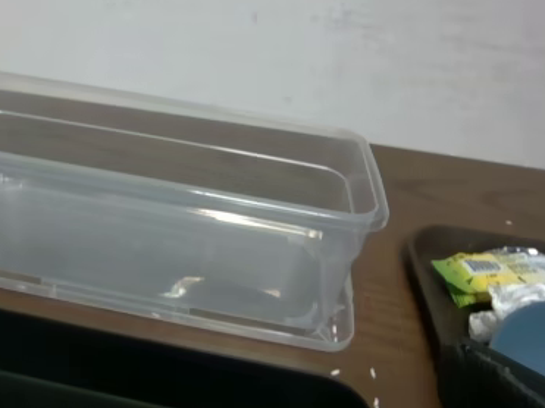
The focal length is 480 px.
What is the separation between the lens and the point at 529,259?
1.355 ft

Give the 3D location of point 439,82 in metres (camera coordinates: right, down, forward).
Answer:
(0.196, -0.144, 0.591)

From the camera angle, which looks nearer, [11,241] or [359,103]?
[11,241]

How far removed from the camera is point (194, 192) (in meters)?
0.264

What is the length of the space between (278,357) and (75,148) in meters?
0.236

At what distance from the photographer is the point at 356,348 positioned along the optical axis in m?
0.330

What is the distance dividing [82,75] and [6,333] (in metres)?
0.417

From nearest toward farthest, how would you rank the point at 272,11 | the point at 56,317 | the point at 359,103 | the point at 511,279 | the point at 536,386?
the point at 536,386 < the point at 56,317 < the point at 511,279 < the point at 272,11 < the point at 359,103

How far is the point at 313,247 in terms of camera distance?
29.0 cm

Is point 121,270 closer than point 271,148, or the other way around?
point 121,270

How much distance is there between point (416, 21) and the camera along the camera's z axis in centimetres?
55.4

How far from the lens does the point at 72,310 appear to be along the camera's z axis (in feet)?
1.003

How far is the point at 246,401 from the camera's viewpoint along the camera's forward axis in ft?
0.839

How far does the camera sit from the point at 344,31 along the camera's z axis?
1.826ft

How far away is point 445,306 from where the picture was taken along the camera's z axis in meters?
0.378

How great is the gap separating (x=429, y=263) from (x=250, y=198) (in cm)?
21.6

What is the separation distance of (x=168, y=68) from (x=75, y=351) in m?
0.410

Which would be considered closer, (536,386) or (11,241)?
(536,386)

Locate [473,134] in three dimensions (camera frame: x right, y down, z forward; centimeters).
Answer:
(24.8, -8.7, 62.8)

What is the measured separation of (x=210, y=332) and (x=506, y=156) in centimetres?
49.3

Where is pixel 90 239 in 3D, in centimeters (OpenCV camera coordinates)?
(-11.9, 2.4, 29.9)

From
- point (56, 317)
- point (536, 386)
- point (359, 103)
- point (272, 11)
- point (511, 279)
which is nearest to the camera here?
point (536, 386)

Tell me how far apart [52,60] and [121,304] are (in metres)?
0.394
